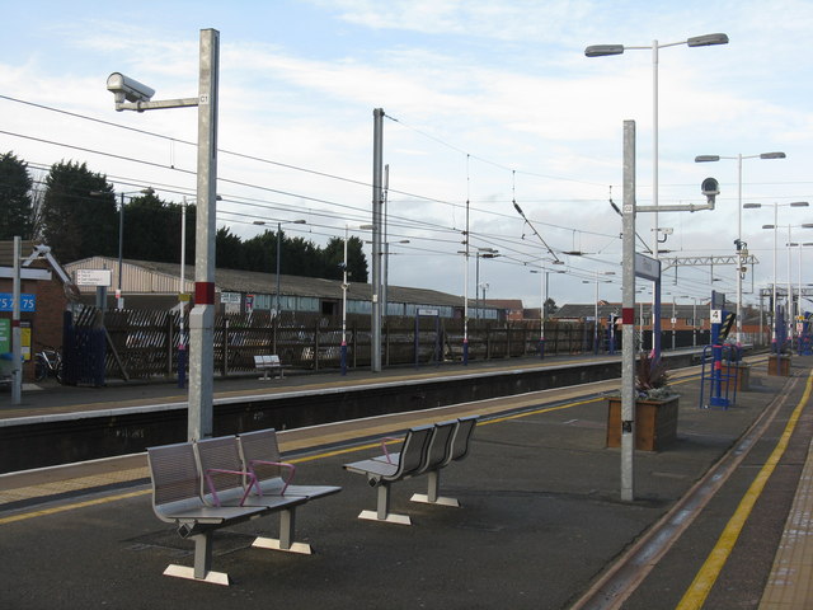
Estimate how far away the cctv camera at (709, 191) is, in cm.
1059.4
